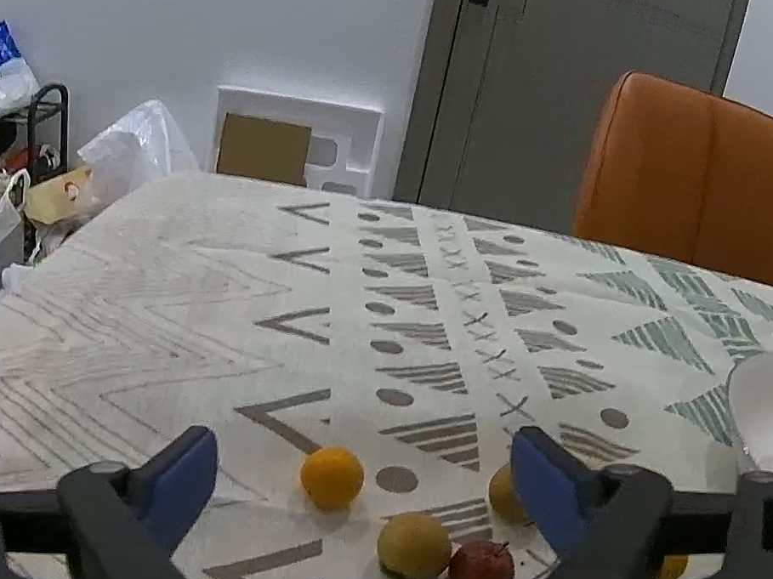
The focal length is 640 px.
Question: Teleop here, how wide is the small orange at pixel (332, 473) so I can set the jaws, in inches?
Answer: 1.0 inches

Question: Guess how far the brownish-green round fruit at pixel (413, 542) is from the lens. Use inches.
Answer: 8.5 inches

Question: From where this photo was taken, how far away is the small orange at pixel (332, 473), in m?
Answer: 0.243 meters

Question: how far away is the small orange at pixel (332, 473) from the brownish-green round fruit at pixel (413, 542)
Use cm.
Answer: 4.4 centimeters

